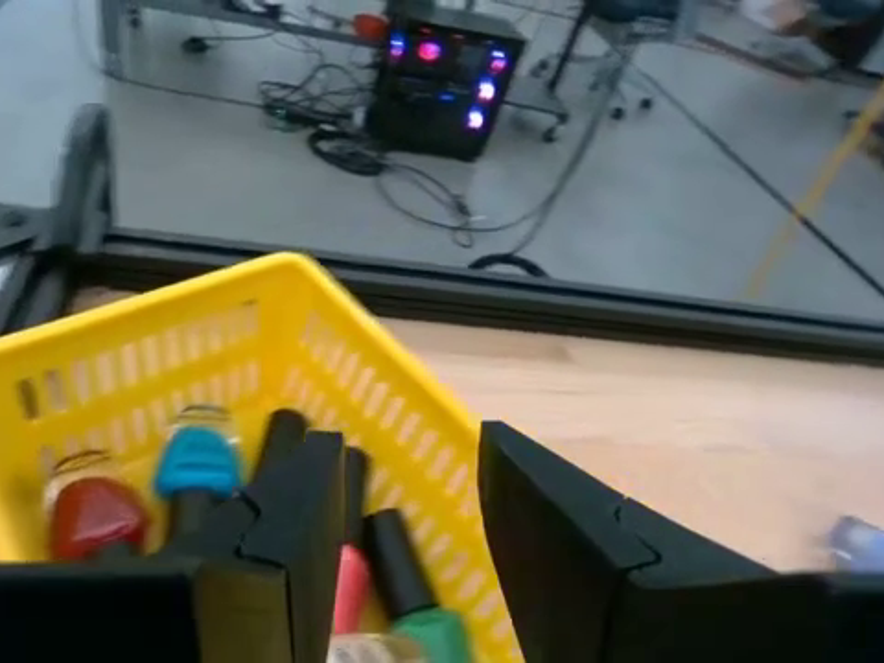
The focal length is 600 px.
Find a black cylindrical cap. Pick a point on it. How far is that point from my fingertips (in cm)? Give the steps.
Where the fingertips would meet: pixel (410, 442), depth: about 11.0 cm
Black cylindrical cap: pixel (396, 571), depth: about 16.8 cm
Ahead = object depth - fingertip depth = 16.8 - 11.0 = 5.8 cm
Right of the fingertips: about 0.2 cm
Down from the fingertips: about 4.7 cm
Straight-line distance = sqrt(ahead^2 + right^2 + down^2) = sqrt(5.8^2 + 0.2^2 + 4.7^2) = 7.5 cm
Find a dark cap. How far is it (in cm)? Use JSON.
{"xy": [360, 466], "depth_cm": 18.4}
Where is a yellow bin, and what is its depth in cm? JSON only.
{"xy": [253, 339], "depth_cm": 20.2}
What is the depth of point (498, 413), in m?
0.25
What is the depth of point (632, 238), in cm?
226.3
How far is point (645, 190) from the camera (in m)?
2.62
